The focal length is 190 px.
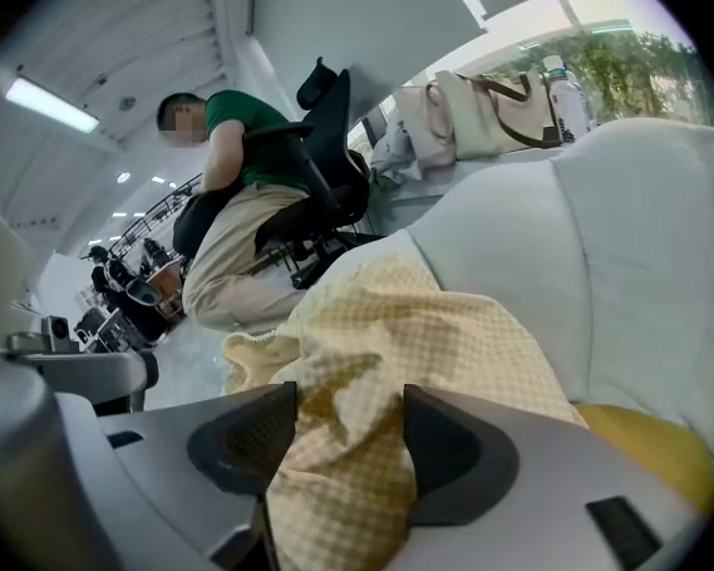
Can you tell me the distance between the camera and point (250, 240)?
0.52 meters

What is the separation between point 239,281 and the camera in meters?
0.48

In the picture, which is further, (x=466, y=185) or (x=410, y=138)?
(x=410, y=138)

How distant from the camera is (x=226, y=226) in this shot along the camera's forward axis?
1.544 feet

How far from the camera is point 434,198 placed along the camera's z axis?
625 millimetres

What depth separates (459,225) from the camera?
23.7cm

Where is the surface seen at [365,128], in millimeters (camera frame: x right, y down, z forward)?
(64, -945, 963)

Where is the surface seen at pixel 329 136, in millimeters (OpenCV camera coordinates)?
(-117, -686, 739)

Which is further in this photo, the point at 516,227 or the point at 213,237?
the point at 213,237

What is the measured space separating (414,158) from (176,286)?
10.563 feet

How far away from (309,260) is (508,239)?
1.01 m

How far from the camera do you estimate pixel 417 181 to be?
0.60 meters

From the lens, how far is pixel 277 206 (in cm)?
56.7

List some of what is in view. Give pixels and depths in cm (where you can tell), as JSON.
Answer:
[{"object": "person", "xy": [241, 235], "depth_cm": 48.8}, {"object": "cushion", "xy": [618, 245]}, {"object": "cloth", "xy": [441, 334]}]

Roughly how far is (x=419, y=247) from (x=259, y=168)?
603 mm

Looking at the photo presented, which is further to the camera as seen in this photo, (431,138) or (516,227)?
(431,138)

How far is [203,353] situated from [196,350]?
178 mm

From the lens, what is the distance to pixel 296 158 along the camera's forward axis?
1.721 ft
